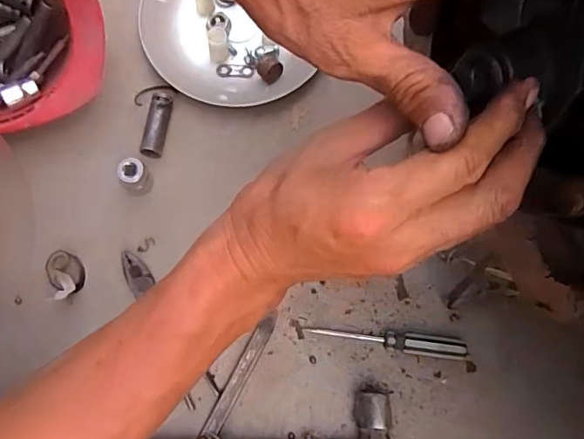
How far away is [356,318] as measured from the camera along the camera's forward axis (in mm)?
582

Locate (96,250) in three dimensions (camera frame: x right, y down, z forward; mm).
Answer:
(-240, 39, 586)

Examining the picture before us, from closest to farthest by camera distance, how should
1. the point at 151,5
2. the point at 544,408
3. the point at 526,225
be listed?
the point at 526,225 → the point at 544,408 → the point at 151,5

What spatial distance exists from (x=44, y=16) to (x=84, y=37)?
0.067 meters

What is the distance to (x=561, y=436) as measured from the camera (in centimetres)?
56.1

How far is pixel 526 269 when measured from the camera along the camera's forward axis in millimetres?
373

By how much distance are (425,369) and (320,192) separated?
41.6 cm

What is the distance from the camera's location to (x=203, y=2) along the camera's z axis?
0.655 meters

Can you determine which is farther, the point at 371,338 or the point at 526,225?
the point at 371,338

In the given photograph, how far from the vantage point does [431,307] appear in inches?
23.17

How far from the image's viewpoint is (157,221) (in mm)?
603

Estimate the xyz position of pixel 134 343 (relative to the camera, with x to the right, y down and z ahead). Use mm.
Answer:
(-85, 67, 258)

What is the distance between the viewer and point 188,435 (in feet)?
1.741

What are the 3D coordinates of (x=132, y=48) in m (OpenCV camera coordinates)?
(-0.212, -0.224, 0.647)

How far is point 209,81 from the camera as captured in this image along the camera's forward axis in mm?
633

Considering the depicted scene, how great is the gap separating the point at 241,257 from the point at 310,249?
0.042 metres

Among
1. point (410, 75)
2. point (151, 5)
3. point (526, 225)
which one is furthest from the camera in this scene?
point (151, 5)

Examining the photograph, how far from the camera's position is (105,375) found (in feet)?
0.840

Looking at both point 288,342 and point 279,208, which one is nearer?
point 279,208

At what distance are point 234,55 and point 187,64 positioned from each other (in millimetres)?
62

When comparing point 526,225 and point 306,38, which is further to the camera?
point 526,225

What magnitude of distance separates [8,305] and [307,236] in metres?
0.476

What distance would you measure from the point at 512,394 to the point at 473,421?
0.177 ft
